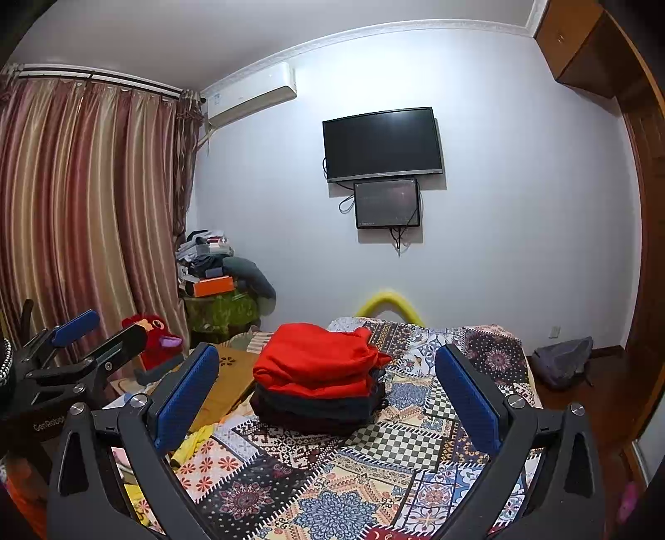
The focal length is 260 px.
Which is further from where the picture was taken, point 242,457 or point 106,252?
point 106,252

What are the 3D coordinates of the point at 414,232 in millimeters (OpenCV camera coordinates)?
(560, -270, 1509)

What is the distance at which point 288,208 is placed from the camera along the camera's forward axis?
1803 millimetres

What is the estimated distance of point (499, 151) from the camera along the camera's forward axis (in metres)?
1.172

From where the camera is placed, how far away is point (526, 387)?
54.5cm

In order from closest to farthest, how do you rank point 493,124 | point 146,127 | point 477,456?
point 477,456
point 493,124
point 146,127

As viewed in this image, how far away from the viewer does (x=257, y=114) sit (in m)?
1.739

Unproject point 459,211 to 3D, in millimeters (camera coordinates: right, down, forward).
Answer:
(827, -391, 1369)

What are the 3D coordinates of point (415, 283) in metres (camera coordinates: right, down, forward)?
(0.587, 0.052, 1.576)

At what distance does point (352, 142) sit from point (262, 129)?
2.607 ft

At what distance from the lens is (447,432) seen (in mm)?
447

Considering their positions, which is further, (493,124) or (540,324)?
(540,324)

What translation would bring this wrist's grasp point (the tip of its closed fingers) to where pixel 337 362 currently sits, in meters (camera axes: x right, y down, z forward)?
(0.022, 0.119, 0.311)

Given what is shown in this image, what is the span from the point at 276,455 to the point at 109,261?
1.646 m

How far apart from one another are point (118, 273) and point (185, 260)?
595 mm

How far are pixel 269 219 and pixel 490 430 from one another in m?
1.941

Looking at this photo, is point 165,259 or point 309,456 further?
point 165,259

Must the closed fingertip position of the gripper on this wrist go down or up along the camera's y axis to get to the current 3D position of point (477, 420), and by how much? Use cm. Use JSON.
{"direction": "down", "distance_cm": 2.0}

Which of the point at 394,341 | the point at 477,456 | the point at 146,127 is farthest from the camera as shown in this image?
the point at 146,127

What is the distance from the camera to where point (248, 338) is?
4.348 feet

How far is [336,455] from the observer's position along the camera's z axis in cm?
42.2

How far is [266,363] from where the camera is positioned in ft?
1.507

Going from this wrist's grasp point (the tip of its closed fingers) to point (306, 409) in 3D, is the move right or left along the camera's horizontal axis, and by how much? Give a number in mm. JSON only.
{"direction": "left", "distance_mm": 37}

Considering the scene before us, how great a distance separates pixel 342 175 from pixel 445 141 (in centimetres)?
70.6

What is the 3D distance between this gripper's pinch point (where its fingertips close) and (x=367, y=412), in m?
0.402

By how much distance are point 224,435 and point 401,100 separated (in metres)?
1.881

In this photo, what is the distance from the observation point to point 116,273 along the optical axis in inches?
51.65
